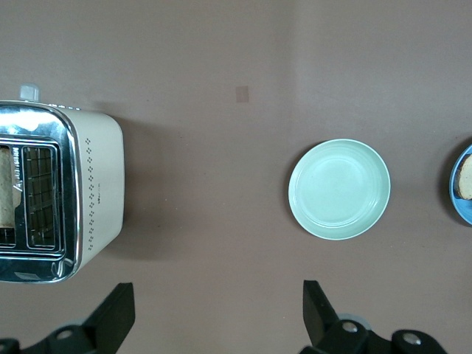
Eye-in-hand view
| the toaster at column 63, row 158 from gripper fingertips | 31 centimeters |
